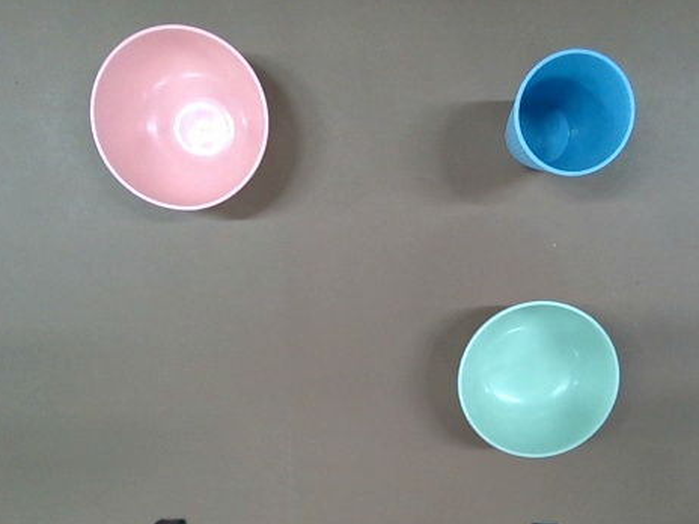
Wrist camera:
Question: In the real world, how wide is the green bowl?
Answer: Roughly 134 millimeters.

